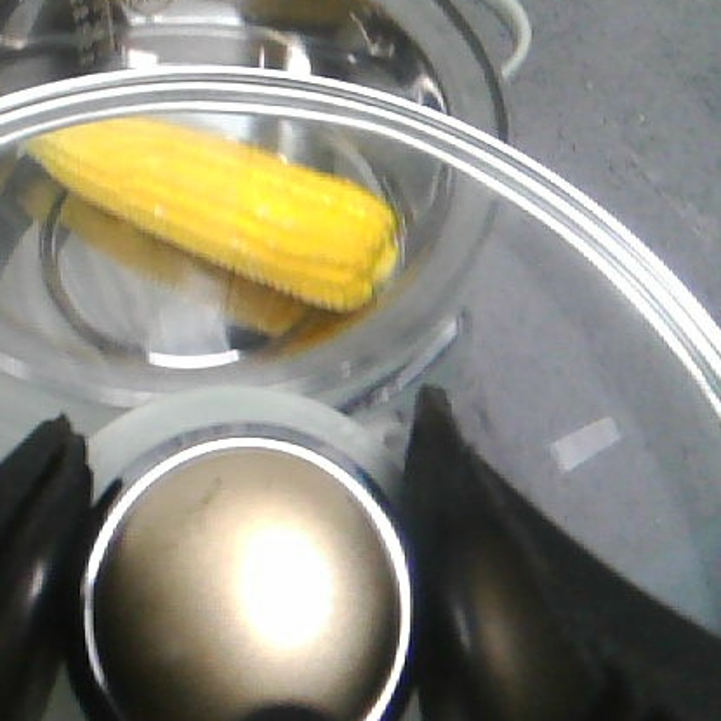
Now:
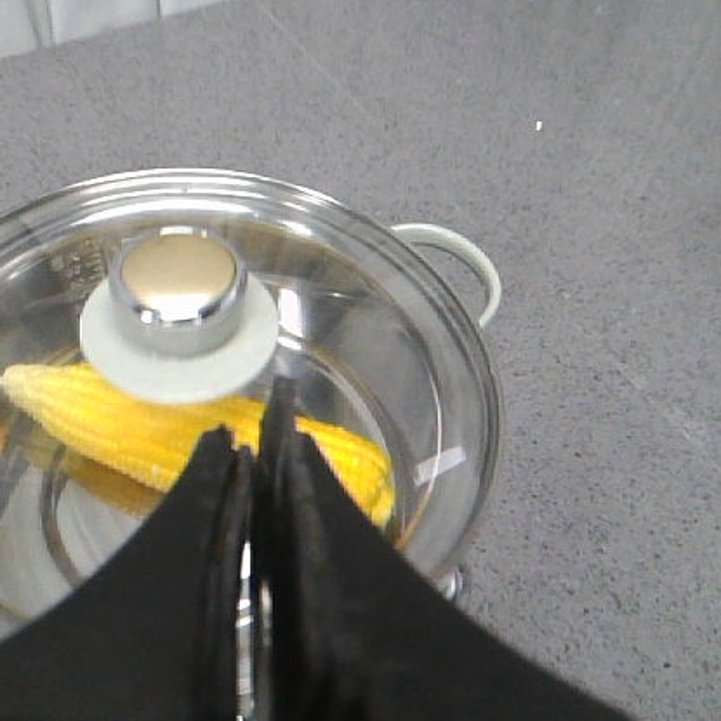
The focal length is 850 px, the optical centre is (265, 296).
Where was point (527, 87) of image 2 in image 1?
out of view
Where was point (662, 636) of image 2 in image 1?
[648, 411]
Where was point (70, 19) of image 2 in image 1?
out of view
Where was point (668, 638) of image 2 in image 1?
[653, 413]
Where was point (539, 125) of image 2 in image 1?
out of view
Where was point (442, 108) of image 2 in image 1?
out of view
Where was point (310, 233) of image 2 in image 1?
out of view
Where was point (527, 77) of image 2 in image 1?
out of view
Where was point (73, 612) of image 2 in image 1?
on the gripper
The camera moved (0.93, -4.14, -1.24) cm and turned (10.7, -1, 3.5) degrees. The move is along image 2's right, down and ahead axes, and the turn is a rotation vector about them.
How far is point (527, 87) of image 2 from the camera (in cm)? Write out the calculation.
Match in image 1: out of view, so can't triangulate
Depth ≈ 71.6 cm
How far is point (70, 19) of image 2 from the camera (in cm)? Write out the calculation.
Match in image 1: out of view, so can't triangulate
Depth ≈ 69.8 cm
